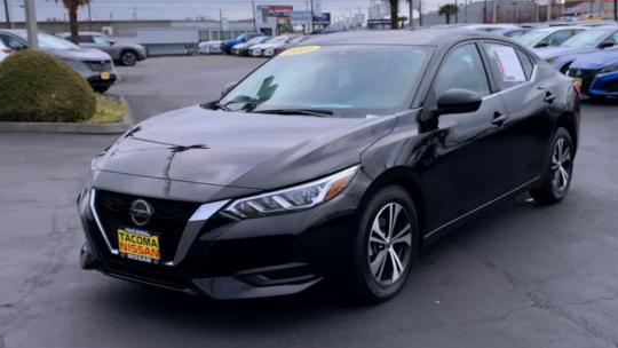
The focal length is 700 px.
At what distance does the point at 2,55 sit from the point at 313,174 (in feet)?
44.8

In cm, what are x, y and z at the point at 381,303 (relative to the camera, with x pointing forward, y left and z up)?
(417, -43, -77)

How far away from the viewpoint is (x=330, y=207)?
369cm

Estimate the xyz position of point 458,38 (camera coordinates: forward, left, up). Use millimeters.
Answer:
(5192, -1114, 1011)

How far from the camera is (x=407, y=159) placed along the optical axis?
425 centimetres

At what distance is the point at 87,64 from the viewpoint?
626 inches

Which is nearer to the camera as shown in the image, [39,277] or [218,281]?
[218,281]

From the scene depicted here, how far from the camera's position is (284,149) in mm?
3846

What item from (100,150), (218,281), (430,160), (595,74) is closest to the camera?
(218,281)

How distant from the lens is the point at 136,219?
376 cm

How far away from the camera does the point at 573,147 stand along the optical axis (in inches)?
260

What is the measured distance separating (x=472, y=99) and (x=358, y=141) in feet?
2.98

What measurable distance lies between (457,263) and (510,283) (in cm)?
47

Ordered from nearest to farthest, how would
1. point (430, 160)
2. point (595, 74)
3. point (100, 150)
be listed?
1. point (430, 160)
2. point (100, 150)
3. point (595, 74)

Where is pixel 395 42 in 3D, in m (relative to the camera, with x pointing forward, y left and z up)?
(5.13, -0.64, 0.96)

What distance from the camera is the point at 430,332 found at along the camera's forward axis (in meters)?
3.84

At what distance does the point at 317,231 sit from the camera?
12.0 ft

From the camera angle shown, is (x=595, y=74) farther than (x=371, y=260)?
Yes

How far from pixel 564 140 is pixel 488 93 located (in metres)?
1.49

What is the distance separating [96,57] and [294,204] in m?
13.6

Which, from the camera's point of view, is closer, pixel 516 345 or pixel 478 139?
pixel 516 345

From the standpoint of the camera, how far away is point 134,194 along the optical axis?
376 cm

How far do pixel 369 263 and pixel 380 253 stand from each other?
17 centimetres
